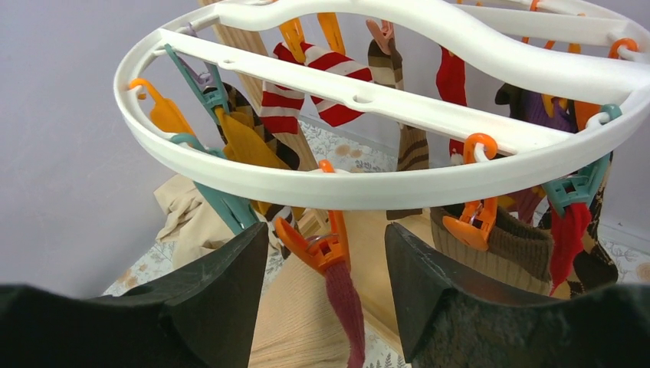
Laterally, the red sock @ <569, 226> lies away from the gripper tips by 0.125 meters to the right.
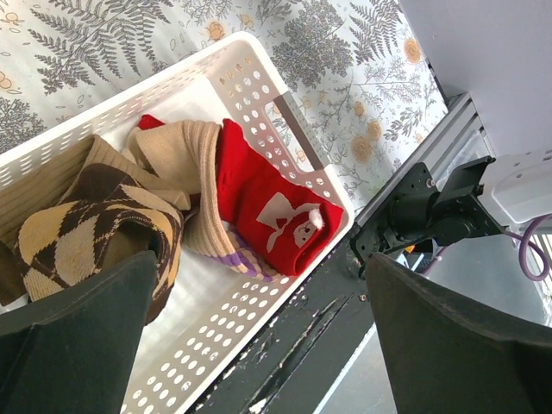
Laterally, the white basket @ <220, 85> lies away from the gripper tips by 0.046 meters to the left.
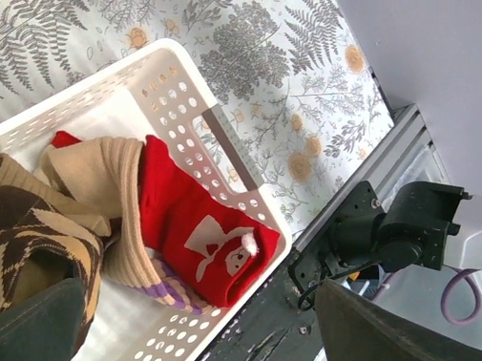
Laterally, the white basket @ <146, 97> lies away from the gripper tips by 0.053 meters to the left.
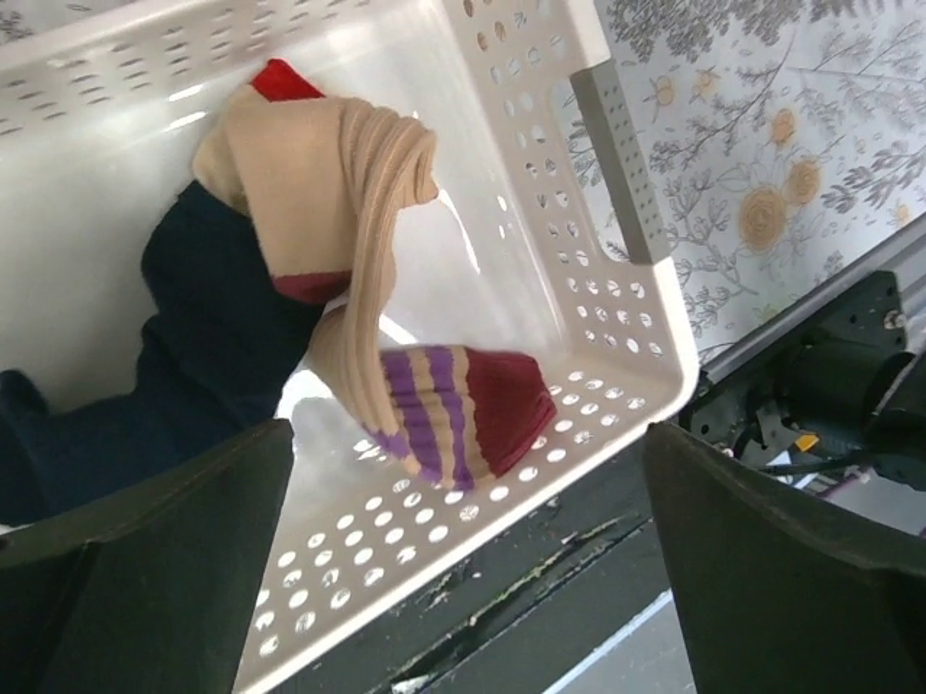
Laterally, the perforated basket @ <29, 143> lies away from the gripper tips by 0.160 meters to the left.
